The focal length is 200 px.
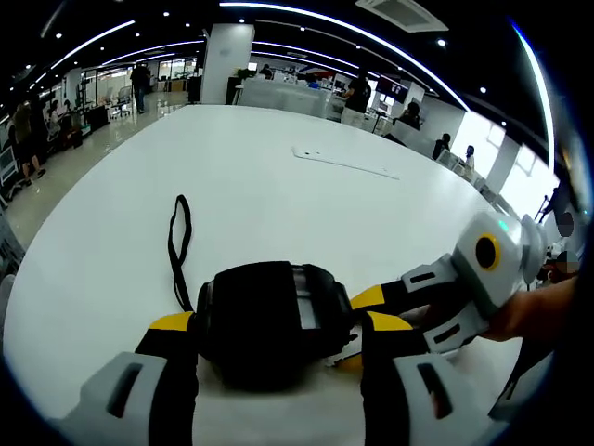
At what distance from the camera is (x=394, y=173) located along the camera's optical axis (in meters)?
0.495

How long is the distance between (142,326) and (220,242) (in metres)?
0.116

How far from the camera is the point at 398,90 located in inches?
101.31

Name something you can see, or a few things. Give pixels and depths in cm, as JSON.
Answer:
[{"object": "tape measure", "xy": [264, 303], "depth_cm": 7.2}]

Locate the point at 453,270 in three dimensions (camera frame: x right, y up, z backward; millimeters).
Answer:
(154, -42, -132)

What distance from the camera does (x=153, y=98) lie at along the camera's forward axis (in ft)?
12.177

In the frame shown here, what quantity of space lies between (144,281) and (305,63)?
7.228m

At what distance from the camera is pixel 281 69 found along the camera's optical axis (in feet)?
16.231

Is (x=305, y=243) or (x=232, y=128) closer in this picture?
(x=305, y=243)

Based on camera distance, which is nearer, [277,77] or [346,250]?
[346,250]

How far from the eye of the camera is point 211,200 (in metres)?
0.240

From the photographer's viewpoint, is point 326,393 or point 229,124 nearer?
point 326,393

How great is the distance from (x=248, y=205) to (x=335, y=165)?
0.252 metres

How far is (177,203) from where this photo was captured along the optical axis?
0.222m

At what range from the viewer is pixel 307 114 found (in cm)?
89.0

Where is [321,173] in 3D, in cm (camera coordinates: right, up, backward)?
(6.3, 10.3, -36.5)

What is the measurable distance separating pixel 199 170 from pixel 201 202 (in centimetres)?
8.9

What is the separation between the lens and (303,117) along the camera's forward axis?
790mm
